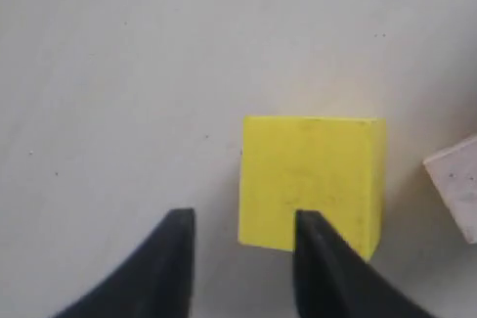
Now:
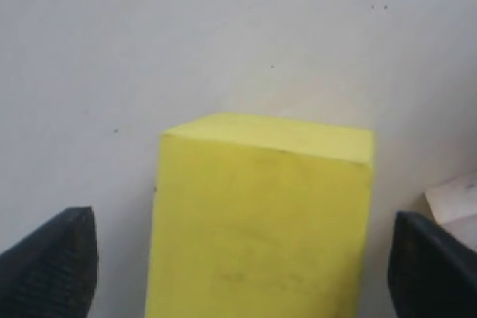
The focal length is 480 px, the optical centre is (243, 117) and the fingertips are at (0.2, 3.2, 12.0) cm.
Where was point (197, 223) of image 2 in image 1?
[268, 169]
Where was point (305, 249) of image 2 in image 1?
[335, 179]
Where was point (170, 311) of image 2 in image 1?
[254, 229]
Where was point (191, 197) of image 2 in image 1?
[263, 153]
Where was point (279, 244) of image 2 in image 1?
[319, 177]
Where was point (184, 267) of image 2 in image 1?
[261, 198]
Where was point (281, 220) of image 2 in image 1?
[319, 162]
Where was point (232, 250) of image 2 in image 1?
[290, 185]
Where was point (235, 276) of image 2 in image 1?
[293, 201]
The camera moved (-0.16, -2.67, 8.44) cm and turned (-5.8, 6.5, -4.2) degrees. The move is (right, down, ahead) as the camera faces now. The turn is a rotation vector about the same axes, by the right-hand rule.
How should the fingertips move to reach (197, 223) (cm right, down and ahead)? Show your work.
Same point in image 1: (268, 169)
Lens distortion: small
With the camera's turn undone = (268, 169) rotated by (5.8, -6.5, 4.2) degrees = (211, 120)
Shift in y = 120 − 223 = -103 px
Pixels from centre = 120 − 117 = 3 px
Depth = (focal length × move down − pixels from centre × move ahead) ÷ shift = (480 × (-2.67) − 3 × 8.44) ÷ (-103) = (-1281.6 − 25.32) ÷ (-103) = -1306.92 ÷ (-103) = 12.7 cm
Right of the camera = (x − centre x) × depth ÷ focal length = (197 − 243) × 12.7 ÷ 480 = -1.2 cm
Down from the camera = (y − centre y) × depth ÷ focal length = (223 − 117) × 12.7 ÷ 480 = 2.8 cm
Offset = (right, down, depth) − fingertips = (-1.2, 2.8, 12.7) − (0.2, 3.2, 12.0) = (-1.4, -0.4, 0.7) cm
Is that point where the fingertips would close? maybe
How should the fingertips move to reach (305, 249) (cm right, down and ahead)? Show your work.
Same point in image 1: (335, 179)
Lens distortion: small
With the camera's turn undone = (335, 179) rotated by (5.8, -6.5, 4.2) degrees = (276, 134)
Shift in y = 134 − 249 = -115 px
Pixels from centre = 134 − 117 = 17 px
Depth = (focal length × move down − pixels from centre × move ahead) ÷ shift = (480 × (-2.67) − 17 × 8.44) ÷ (-115) = (-1281.6 − 143.48) ÷ (-115) = -1425.08 ÷ (-115) = 12.4 cm
Right of the camera = (x − centre x) × depth ÷ focal length = (305 − 243) × 12.4 ÷ 480 = 1.6 cm
Down from the camera = (y − centre y) × depth ÷ focal length = (249 − 117) × 12.4 ÷ 480 = 3.4 cm
Offset = (right, down, depth) − fingertips = (1.6, 3.4, 12.4) − (0.2, 3.2, 12.0) = (1.4, 0.2, 0.4) cm
Is that point where the fingertips would close? yes
